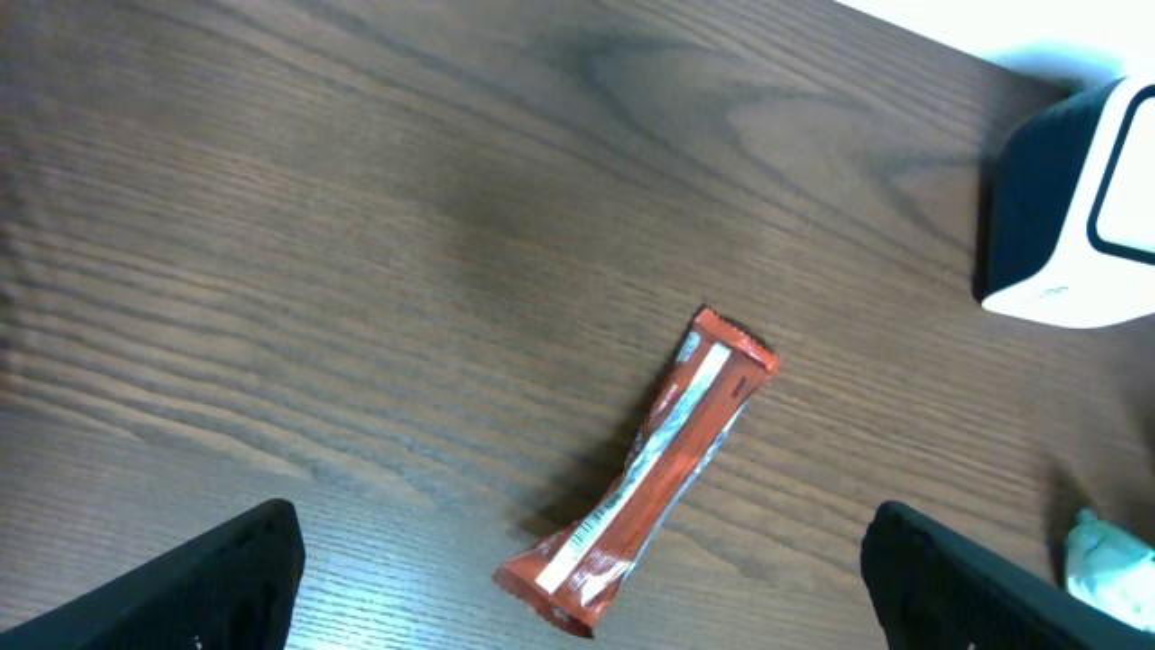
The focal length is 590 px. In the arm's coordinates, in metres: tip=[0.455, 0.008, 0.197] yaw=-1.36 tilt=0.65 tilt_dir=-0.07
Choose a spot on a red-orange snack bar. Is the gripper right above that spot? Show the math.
Red-orange snack bar: pixel (563, 576)
Spot straight below the gripper: (493, 460)
Offset right in the picture: about 0.031 m
Offset up in the picture: about -0.048 m
Picture right, in the arm's axes = (cos(yaw), sin(yaw)) = (cos(-1.36), sin(-1.36)) = (0.209, -0.978)
Picture up, in the arm's axes = (-sin(yaw), cos(yaw)) = (0.978, 0.209)
Move = offset right * picture right + offset up * picture up = 0.031 * (0.209, -0.978) + (-0.048) * (0.978, 0.209) = (-0.040, -0.040) m
Target = tip + move = (0.455, 0.008) + (-0.040, -0.040) = (0.415, -0.032) m
Distance to move = sqrt((-0.040)^2 + (-0.040)^2) = 0.057 m
Lined up (within 0.02 m)? 0.057 >= 0.02, so no
